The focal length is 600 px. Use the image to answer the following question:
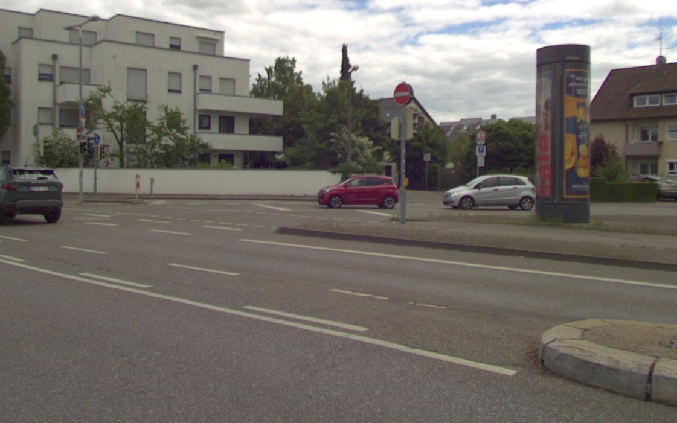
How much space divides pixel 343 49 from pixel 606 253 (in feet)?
185

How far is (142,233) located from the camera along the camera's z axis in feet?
49.6

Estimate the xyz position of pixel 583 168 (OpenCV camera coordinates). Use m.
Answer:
(6.63, -1.17, 16.61)

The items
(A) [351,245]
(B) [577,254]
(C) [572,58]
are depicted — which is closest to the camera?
(B) [577,254]

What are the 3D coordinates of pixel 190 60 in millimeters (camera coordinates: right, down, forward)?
(-11003, -10870, 43598)

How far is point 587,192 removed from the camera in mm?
16761

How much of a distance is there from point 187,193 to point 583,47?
26338mm

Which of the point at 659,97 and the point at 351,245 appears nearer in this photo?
the point at 351,245

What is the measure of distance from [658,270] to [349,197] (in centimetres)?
1770

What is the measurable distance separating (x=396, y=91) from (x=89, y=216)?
1129 cm

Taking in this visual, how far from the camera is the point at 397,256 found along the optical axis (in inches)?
437

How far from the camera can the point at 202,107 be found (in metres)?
43.5

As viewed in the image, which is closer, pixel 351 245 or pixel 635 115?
pixel 351 245

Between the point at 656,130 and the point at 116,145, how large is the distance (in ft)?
147

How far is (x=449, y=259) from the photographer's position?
10.9 meters

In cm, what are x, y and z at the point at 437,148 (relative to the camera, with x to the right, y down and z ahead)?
(867, -541, 5326)

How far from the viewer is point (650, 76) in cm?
5262

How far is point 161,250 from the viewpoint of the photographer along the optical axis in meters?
11.3

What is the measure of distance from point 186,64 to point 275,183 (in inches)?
517

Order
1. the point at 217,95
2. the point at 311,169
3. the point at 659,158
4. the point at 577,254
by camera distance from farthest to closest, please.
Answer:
the point at 659,158 → the point at 217,95 → the point at 311,169 → the point at 577,254

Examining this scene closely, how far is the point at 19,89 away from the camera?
38759 mm

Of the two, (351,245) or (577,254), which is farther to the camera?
(351,245)

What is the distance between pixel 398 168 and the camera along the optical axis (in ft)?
203
